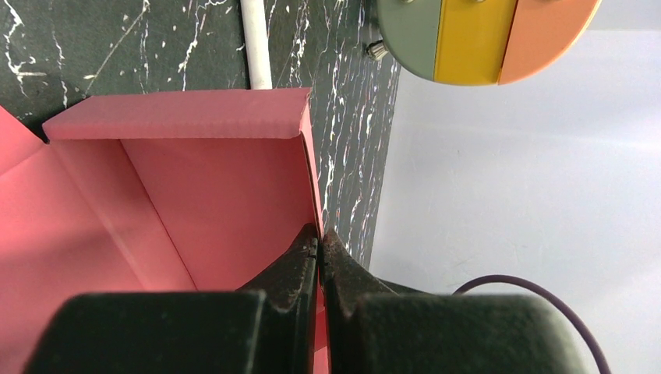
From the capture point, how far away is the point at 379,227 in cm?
80.4

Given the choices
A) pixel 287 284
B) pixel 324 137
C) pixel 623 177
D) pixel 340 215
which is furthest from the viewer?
pixel 623 177

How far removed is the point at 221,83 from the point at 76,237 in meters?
0.108

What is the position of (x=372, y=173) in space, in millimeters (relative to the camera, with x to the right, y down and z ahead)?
(93, -32, 649)

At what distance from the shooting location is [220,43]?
18.2 cm

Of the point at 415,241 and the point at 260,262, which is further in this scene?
the point at 415,241

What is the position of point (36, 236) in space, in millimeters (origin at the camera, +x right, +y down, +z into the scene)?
(-91, 15, 105)

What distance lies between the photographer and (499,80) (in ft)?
1.383

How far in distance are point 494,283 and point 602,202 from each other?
0.267 metres

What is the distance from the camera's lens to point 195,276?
18.1 centimetres

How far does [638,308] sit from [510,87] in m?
0.506

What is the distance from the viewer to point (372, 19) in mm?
480

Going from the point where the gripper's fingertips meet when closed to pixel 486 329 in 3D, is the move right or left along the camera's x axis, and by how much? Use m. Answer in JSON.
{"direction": "right", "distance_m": 0.018}

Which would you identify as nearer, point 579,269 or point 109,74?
point 109,74

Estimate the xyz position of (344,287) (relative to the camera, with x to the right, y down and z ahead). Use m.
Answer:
(0.005, 0.023, 0.078)

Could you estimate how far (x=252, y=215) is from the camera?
0.143 metres

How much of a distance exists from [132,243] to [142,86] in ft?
0.217

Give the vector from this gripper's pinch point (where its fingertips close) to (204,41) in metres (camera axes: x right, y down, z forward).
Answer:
(-0.058, -0.093, 0.020)

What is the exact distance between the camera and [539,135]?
717 mm

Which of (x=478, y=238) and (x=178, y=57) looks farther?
(x=478, y=238)

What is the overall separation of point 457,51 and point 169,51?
374mm

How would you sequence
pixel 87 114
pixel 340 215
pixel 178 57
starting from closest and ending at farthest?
1. pixel 87 114
2. pixel 178 57
3. pixel 340 215

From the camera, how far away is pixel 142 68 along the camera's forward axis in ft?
0.452

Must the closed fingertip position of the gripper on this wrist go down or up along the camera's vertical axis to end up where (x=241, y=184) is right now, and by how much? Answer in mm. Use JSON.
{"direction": "up", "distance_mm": 20}

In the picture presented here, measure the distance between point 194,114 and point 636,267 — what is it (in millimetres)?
865

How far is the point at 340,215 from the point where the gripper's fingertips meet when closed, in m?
0.324

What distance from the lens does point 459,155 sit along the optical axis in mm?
763
